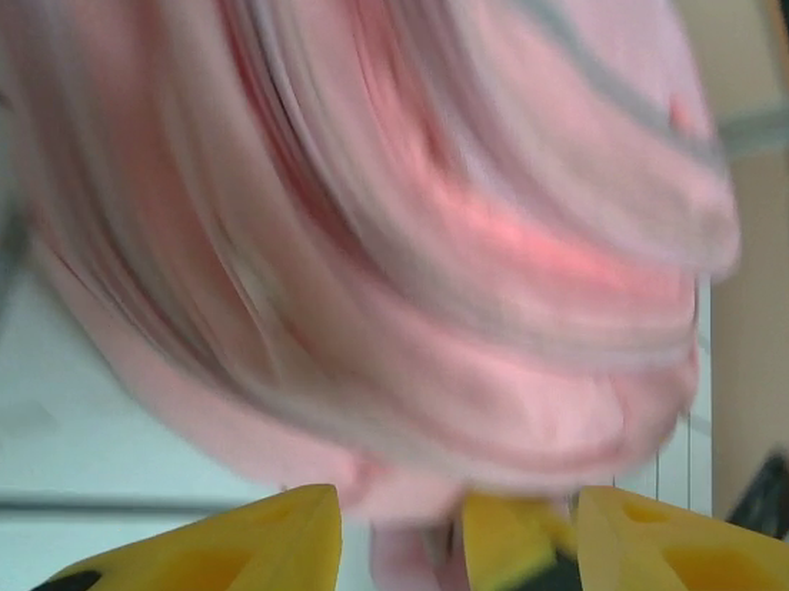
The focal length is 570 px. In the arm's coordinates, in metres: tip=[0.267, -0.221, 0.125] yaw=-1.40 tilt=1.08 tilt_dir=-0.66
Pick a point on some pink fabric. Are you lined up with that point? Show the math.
Pink fabric: pixel (385, 220)
Going straight down, the gripper lands at: (134, 466)
Gap right in the picture ~ 0.001 m
Gap up in the picture ~ 0.056 m
Picture right, in the arm's axes = (cos(yaw), sin(yaw)) = (cos(-1.40), sin(-1.40)) = (0.170, -0.985)
Picture up, in the arm's axes = (-sin(yaw), cos(yaw)) = (0.985, 0.170)
Move = gap right * picture right + gap up * picture up = 0.001 * (0.170, -0.985) + 0.056 * (0.985, 0.170) = (0.055, 0.009) m
Goal = tip + move = (0.267, -0.221) + (0.055, 0.009) = (0.322, -0.212) m
Length of the move = sqrt(0.055**2 + 0.009**2) = 0.056 m
Lined up (within 0.02 m)? 0.056 >= 0.02, so no
